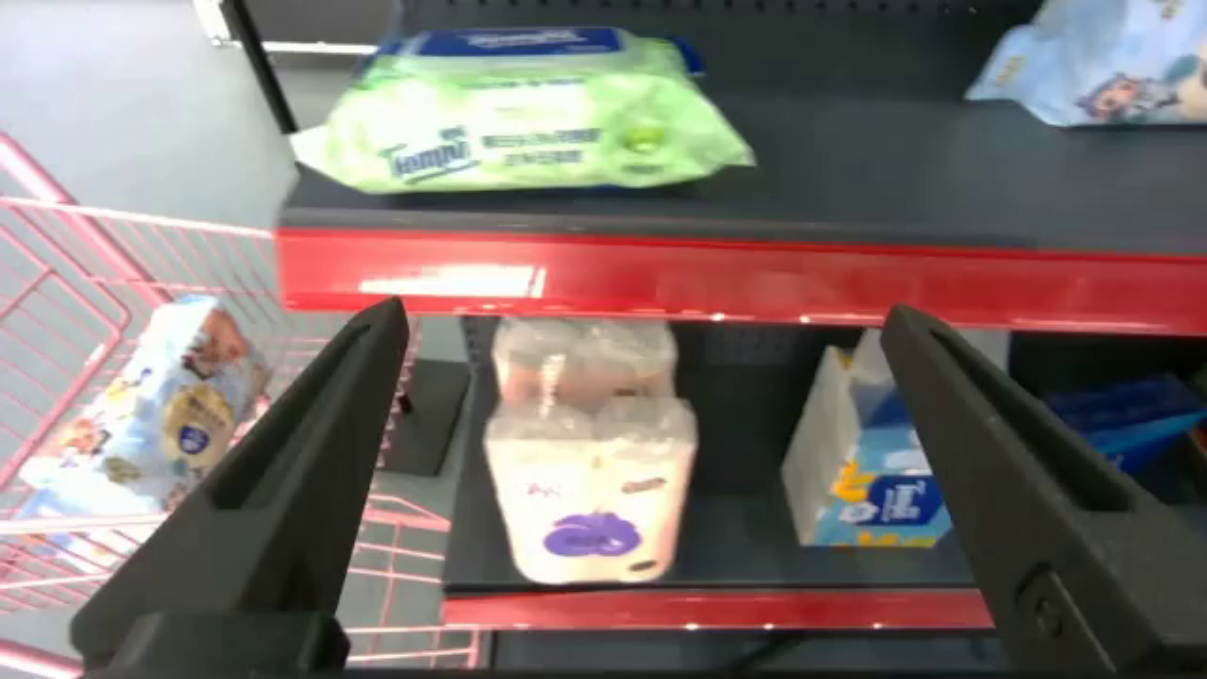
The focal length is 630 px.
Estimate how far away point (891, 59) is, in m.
0.42
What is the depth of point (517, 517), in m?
0.50
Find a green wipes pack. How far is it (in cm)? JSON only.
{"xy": [519, 115], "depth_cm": 26.0}
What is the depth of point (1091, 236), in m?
0.29
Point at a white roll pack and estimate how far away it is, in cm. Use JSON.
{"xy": [589, 470], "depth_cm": 46.4}
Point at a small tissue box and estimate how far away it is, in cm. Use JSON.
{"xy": [859, 470], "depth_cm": 50.9}
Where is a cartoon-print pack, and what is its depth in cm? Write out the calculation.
Location: (163, 408)
Edges: (77, 514), (239, 324)
Span in the image = √((239 − 77)² + (514 − 324)²) = 250 px
True span ≈ 21.1 cm
Distance from the camera = focal length × true span ÷ span in the image = 630 × 21.1 ÷ 250 = 53.2 cm
